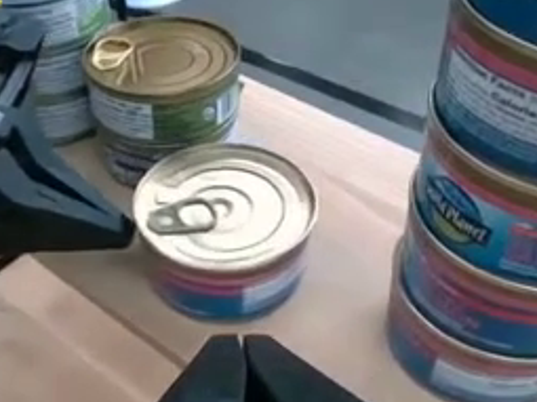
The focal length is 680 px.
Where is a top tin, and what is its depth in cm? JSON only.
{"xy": [224, 198], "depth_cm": 32.8}
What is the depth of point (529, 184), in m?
0.195
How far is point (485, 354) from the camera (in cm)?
25.9
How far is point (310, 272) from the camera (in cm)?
34.6
